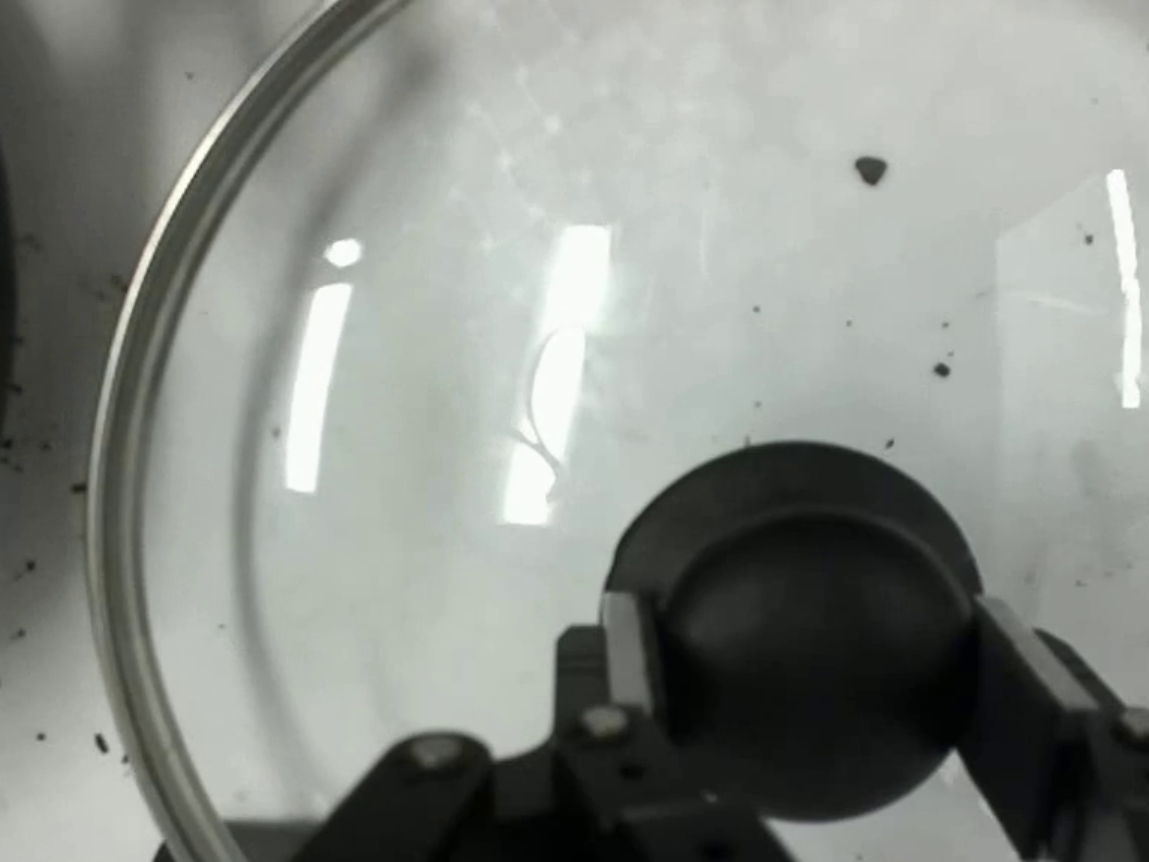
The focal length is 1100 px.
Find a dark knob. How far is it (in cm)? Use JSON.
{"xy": [815, 661], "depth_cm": 15.3}
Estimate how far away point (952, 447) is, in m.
0.219
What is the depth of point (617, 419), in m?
0.228
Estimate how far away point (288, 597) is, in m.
0.248
